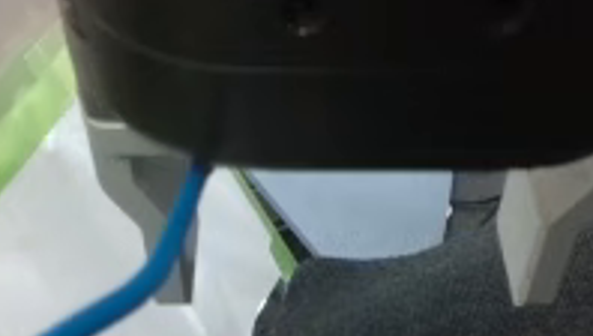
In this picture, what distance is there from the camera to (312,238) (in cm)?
88.7

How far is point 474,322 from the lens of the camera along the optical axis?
686 millimetres

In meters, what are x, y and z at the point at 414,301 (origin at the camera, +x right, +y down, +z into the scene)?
(0.096, 0.108, 0.733)

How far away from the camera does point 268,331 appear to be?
0.779 metres

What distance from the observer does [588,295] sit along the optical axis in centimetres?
66.1

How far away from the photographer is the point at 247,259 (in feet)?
2.540

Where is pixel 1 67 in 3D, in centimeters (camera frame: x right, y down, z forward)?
(-15.9, -5.4, 49.6)

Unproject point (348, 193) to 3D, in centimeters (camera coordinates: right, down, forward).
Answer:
(5.6, 2.7, 97.4)

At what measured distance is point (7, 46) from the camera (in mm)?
513

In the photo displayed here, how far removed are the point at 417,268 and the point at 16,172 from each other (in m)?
0.419

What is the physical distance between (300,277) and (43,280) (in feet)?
1.333

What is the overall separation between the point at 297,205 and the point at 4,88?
0.437 metres

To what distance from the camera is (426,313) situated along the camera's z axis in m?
0.714

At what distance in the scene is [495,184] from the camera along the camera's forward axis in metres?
1.178

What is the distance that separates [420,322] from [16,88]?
0.366m

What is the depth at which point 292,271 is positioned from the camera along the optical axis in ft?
2.790
